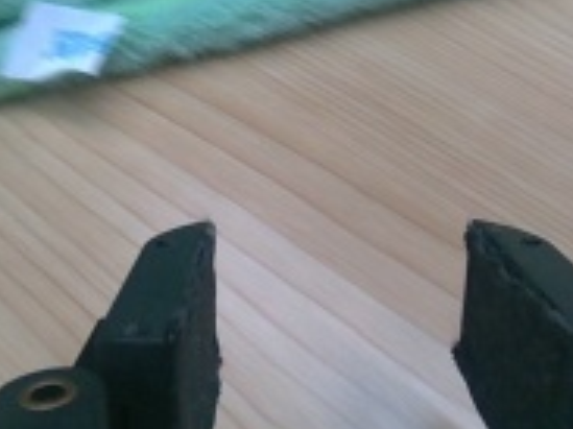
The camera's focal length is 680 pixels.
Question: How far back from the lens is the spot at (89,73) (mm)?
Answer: 182 millimetres

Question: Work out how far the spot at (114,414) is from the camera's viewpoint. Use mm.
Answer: 72 millimetres

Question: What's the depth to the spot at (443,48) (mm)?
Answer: 193 millimetres

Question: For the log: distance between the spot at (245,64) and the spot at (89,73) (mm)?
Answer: 44 millimetres

